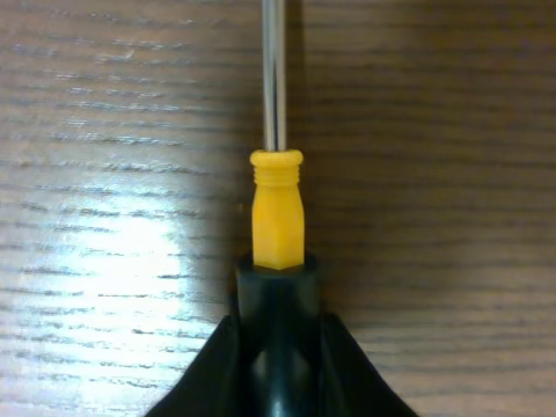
Pixel (209, 169) sits 84mm from the camera.
Looking through the camera, pixel (395, 131) is about 82mm away.
Straight-line distance, pixel (209, 169) to pixel (198, 117): 12mm.
Taking depth into account, pixel (395, 131) and pixel (95, 196) are 69mm apart.
